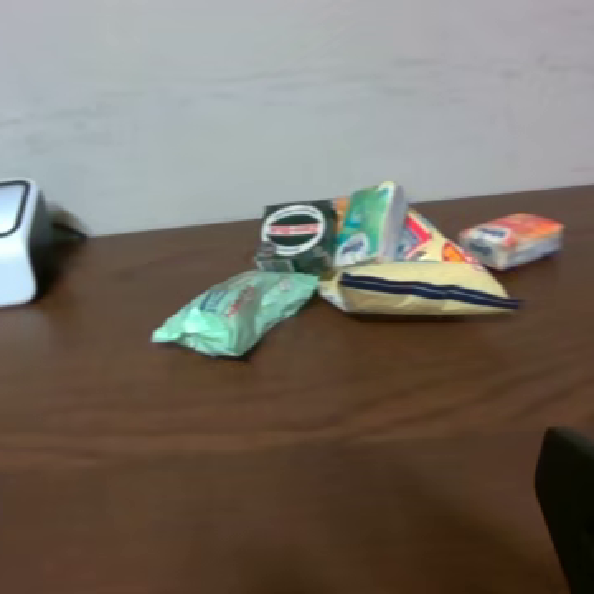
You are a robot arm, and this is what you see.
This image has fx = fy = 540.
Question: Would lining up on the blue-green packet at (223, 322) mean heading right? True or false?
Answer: False

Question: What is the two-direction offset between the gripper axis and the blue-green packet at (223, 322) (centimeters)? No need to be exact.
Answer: 2 centimetres left, 11 centimetres down

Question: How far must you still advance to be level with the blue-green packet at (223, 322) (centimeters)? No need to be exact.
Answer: 27 centimetres

